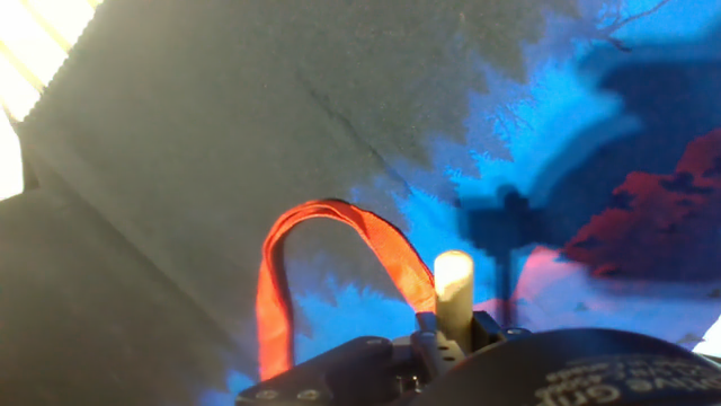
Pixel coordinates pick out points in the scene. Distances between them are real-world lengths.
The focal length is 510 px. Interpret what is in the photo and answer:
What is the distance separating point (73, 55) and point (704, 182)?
1.474ft

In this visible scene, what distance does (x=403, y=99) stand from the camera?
34.3 centimetres

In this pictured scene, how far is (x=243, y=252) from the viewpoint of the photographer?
41.0cm

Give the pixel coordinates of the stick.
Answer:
[453, 287]

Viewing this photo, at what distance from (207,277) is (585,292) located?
293 mm

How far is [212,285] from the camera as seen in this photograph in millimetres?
428

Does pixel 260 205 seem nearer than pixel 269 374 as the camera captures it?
Yes

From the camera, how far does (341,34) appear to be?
0.34 metres

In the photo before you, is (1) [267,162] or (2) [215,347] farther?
(2) [215,347]

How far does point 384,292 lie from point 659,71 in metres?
0.23

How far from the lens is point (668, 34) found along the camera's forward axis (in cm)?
29.6

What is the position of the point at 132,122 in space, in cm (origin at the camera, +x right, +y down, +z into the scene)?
(-18.2, -6.4, 39.6)

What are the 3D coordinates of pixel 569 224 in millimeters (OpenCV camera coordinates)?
(135, 13, 342)

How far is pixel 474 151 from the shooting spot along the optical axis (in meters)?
0.34

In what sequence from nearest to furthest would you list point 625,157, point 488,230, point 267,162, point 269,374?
point 625,157
point 488,230
point 267,162
point 269,374

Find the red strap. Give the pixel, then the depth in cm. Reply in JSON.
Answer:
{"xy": [384, 245], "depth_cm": 36.7}

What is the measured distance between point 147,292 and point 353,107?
0.823 ft

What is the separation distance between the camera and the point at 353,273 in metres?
0.39

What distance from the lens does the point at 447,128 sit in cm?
34.1
